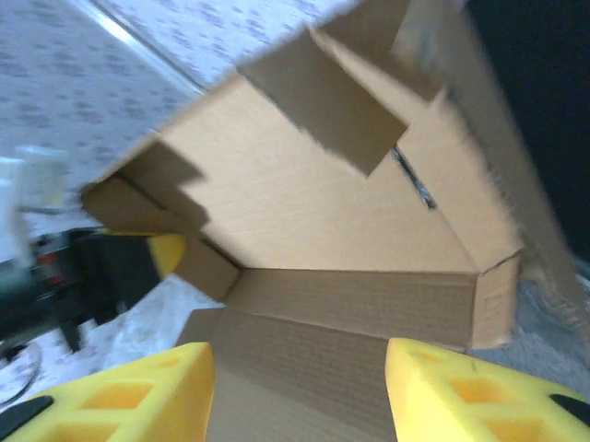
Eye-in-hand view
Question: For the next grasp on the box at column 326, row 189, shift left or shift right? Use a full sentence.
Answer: With the gripper as reference, the box at column 326, row 189 sits to the right.

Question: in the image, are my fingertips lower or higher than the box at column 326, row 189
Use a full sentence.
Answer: The fingertips are lower in the image.

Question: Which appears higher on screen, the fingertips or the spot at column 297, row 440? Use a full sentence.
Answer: The fingertips are higher in the photo.

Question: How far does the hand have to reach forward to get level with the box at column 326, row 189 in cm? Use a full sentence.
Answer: The remaining forward travel before the fingers are even with the box at column 326, row 189 is 9.5 cm.

